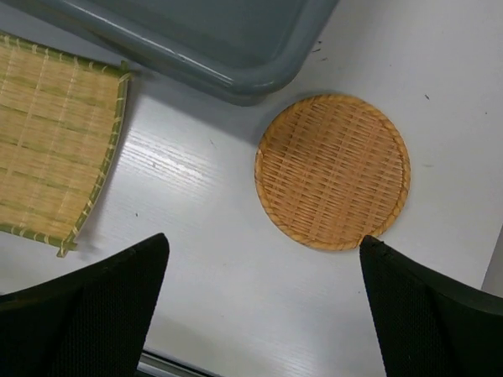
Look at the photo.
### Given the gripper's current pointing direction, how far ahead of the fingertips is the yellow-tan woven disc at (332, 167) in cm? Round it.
19 cm.

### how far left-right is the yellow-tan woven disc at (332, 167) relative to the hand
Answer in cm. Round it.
Right by 7 cm.

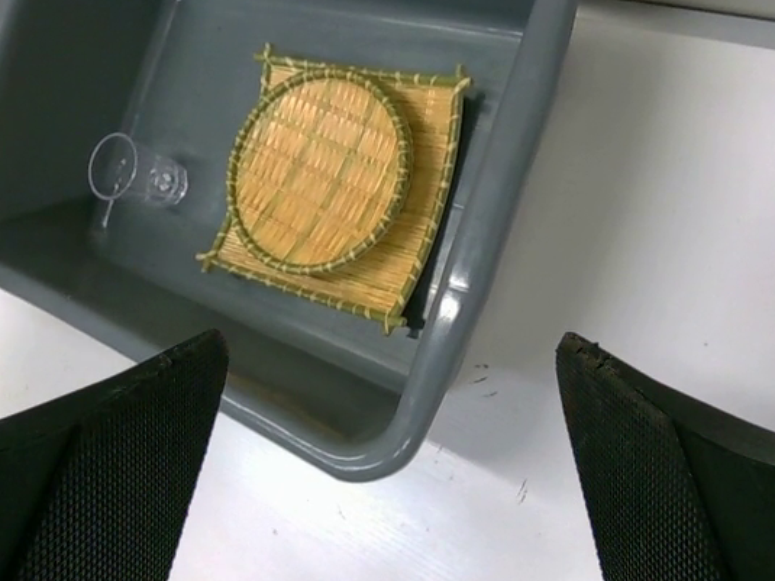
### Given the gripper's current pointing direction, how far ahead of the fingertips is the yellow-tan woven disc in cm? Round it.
32 cm.

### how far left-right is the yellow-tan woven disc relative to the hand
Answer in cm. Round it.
Left by 7 cm.

